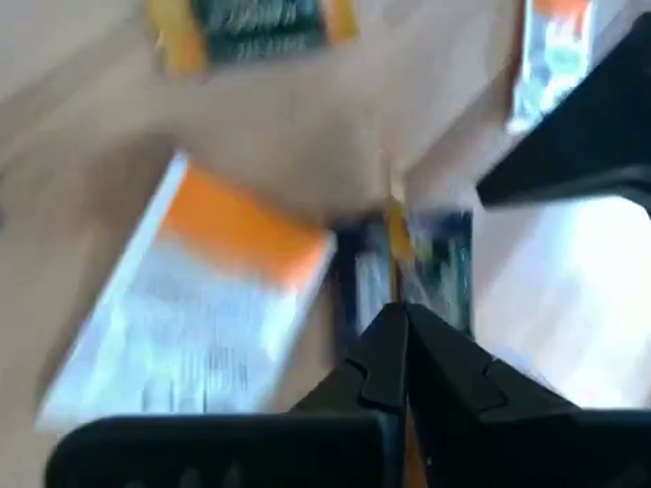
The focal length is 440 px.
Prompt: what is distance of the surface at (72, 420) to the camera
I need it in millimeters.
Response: 135 mm.

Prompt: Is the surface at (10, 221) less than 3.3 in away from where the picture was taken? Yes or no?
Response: No.

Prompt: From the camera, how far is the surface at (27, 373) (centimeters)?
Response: 12.8 cm.

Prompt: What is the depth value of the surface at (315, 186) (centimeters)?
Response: 16.6 cm.

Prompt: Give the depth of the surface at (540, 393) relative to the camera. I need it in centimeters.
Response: 6.0 cm.

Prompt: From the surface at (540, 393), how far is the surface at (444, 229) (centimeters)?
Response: 14.7 cm.

